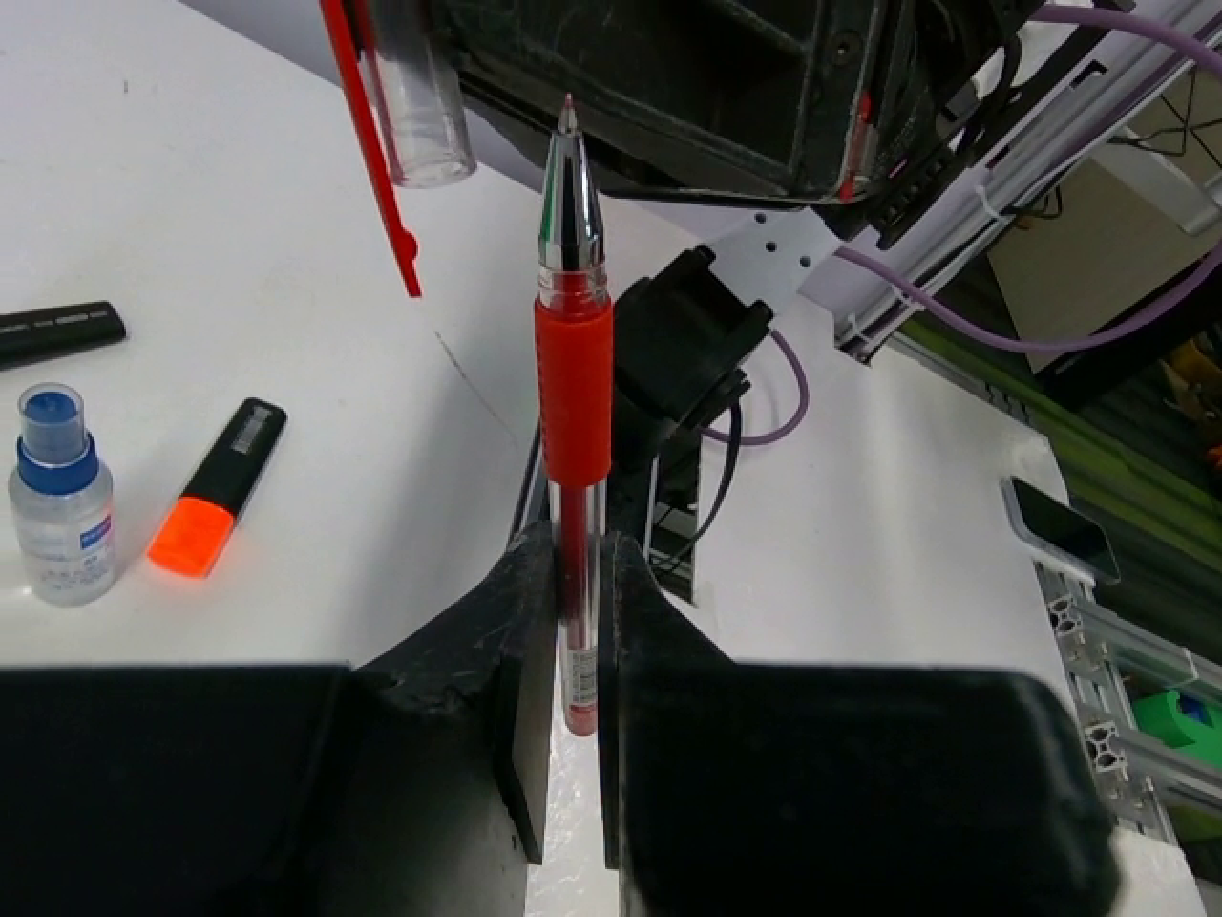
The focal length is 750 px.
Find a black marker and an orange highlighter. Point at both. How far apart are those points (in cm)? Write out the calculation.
Black marker: pixel (46, 329), depth ≈ 36.7 cm
Orange highlighter: pixel (214, 493), depth ≈ 36.1 cm
Offset across the image ≈ 11.9 cm
Depth offset = 36.7 - 36.1 = 0.6 cm
Distance = √(offset across the image² + depth offset²) = √(11.9² + 0.6²) = 11.9 cm
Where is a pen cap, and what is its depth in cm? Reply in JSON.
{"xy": [424, 115], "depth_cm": 8.7}
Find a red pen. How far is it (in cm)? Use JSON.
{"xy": [575, 365], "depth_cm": 9.9}
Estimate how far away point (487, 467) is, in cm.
47.0
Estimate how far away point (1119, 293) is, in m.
2.950
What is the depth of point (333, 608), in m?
0.374
